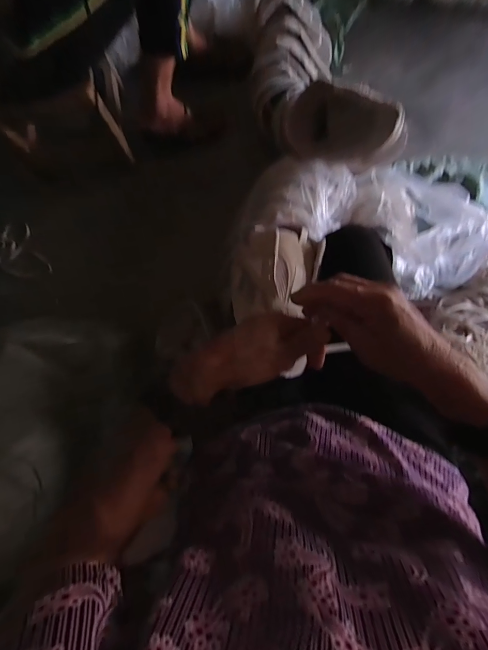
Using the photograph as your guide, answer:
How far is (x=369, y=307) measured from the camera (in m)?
0.253

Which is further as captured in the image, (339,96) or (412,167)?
(412,167)

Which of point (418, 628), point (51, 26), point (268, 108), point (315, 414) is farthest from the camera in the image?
point (268, 108)

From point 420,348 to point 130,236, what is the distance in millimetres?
911

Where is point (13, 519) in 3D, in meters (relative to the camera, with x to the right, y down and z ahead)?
(-0.262, 0.221, 0.358)

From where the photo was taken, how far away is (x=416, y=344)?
24.5 cm

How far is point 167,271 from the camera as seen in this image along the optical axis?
3.411ft

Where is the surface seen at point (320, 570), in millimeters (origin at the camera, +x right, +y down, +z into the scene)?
(51, 163, 209)

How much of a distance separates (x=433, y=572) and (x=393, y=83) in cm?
115.3

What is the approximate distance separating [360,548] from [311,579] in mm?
55

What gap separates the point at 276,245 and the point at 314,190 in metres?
0.261

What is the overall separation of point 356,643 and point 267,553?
7.0cm

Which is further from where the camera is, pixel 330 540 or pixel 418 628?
pixel 330 540

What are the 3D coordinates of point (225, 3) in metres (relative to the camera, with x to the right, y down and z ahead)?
(-0.049, -0.852, 0.835)

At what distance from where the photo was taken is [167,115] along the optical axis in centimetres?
80.7

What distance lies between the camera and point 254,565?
220 mm

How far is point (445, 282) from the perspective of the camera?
69.1 centimetres

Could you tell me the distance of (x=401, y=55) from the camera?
93.3cm

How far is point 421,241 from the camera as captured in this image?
66.6 centimetres

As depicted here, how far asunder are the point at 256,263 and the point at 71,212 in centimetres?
72.8

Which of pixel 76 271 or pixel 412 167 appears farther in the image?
pixel 76 271

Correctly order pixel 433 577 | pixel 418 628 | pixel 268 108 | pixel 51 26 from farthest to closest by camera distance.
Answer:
pixel 268 108 > pixel 51 26 > pixel 433 577 > pixel 418 628

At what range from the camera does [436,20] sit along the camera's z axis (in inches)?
34.56
